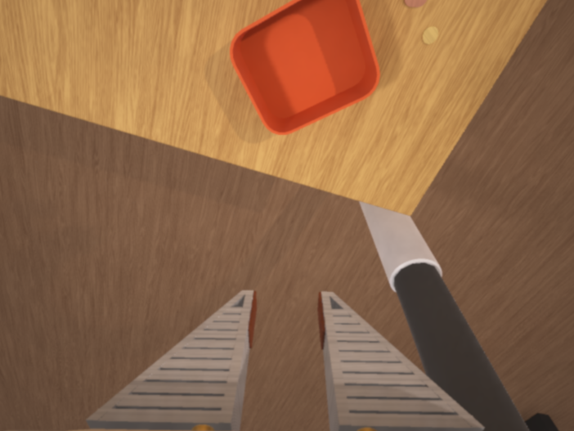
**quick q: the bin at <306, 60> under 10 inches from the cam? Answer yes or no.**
no

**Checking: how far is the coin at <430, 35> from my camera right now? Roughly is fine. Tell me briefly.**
14 inches or so.

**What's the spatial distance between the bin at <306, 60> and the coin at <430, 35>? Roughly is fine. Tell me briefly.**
Straight line: 6 inches.

